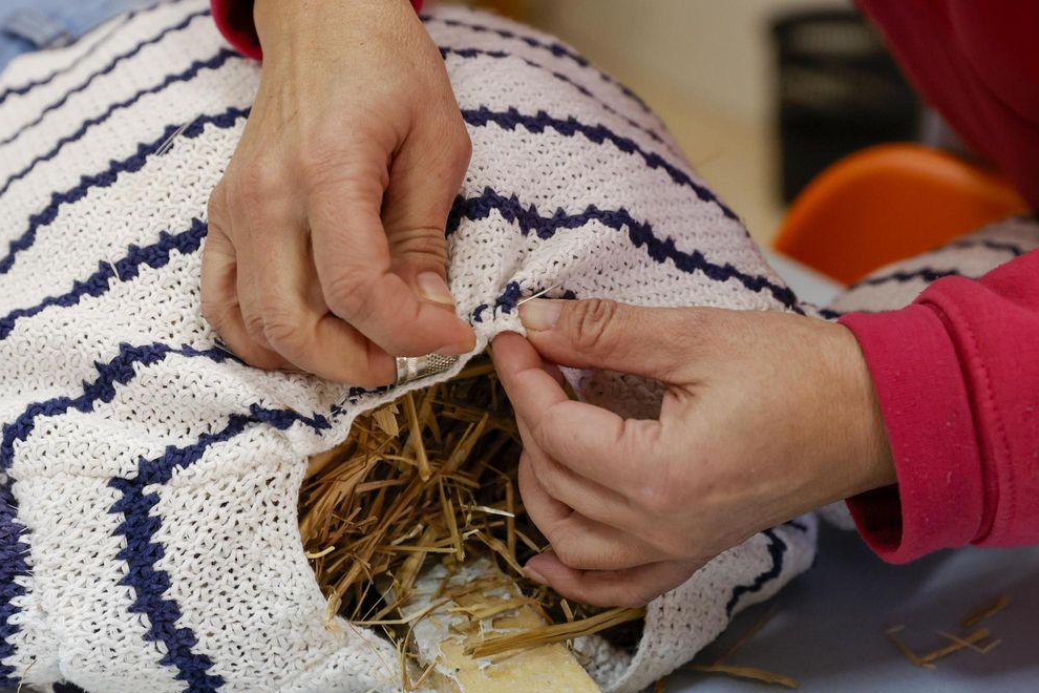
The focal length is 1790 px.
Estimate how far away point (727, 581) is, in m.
0.763
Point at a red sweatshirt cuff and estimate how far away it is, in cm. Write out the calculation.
Pixel: (919, 437)
Endpoints: (909, 307), (927, 553)
Span in the image = sqrt((927 - 909)^2 + (553 - 307)^2) = 247 px
Real span ≈ 9.2 cm
Distance = focal length * real span / span in the image = 1790 * 9.2 / 247 = 66.7 cm
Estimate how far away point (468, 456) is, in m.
0.771
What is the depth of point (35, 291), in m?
0.760
